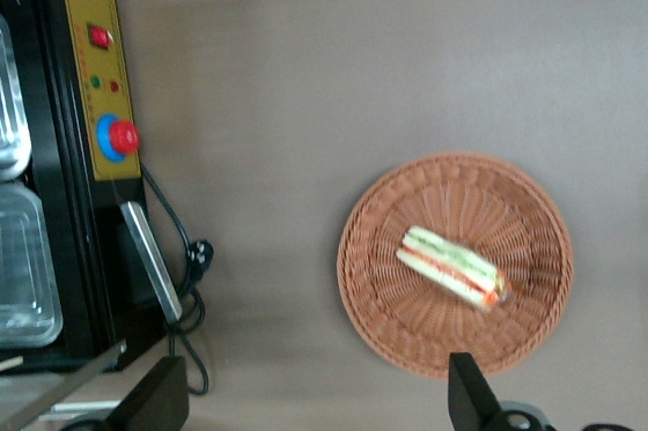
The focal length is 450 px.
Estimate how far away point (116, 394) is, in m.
0.66
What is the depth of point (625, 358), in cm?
62.5
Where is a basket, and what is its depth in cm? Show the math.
Location: (381, 301)
Edges: (337, 273), (572, 256)
Span in pixels = √((572 - 337)² + (273 - 256)²) = 236 px
Actual span ≈ 29.6 cm
Depth = focal length × actual span / span in pixels = 450 × 29.6 / 236 = 56.4 cm
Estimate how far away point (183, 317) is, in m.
0.63
